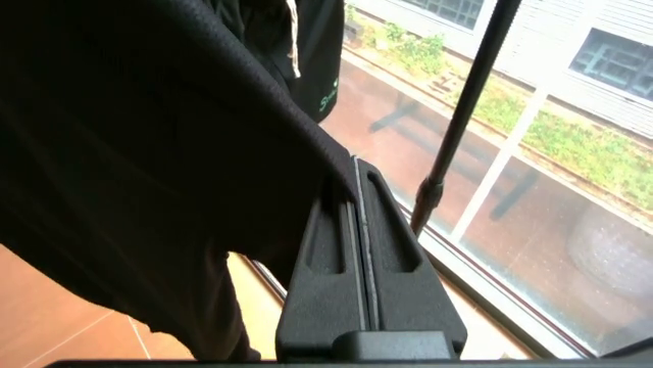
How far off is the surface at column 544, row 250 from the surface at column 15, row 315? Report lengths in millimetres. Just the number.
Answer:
1674
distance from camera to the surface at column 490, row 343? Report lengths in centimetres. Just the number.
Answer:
106.1
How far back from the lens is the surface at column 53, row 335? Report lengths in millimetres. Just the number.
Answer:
980
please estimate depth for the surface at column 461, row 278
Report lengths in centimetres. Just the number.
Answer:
118.4
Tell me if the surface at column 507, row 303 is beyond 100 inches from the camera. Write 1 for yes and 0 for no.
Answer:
0
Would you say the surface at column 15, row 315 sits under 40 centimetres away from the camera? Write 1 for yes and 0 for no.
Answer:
0
